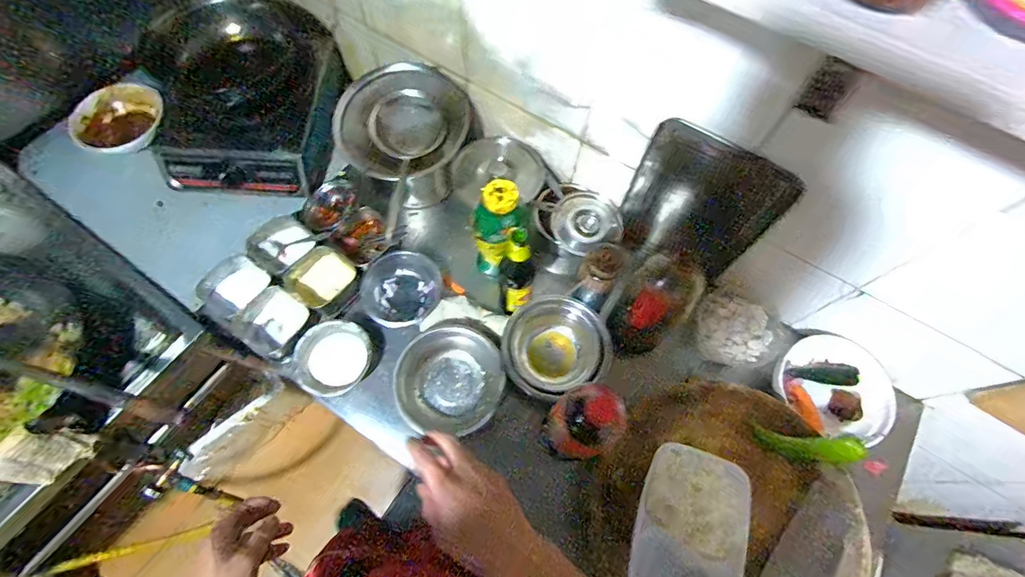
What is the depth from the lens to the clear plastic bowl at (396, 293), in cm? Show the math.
Edge pixels: (359, 288), (444, 288)
Real size parallel to the image plane ~ 16.1 cm
Apparent size = 444 - 359 = 85 px
Focal length ~ 450 px
Depth = focal length * real size / apparent size = 450 * 16.1 / 85 = 85.2 cm
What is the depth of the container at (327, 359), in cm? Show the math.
Edge pixels: (291, 358), (373, 358)
Real size parallel to the image plane ~ 14.5 cm
Apparent size = 373 - 291 = 82 px
Depth = focal length * real size / apparent size = 450 * 14.5 / 82 = 79.6 cm
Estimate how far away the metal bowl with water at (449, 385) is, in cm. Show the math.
Edge pixels: (458, 320), (458, 437)
Real size parallel to the image plane ~ 20.4 cm
Apparent size = 437 - 320 = 117 px
Depth = focal length * real size / apparent size = 450 * 20.4 / 117 = 78.5 cm
